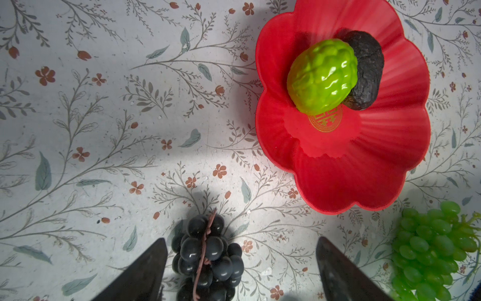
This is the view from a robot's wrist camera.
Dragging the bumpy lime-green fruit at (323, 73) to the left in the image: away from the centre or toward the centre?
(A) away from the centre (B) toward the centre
B
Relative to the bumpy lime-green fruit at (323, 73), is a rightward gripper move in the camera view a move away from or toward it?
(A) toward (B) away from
A
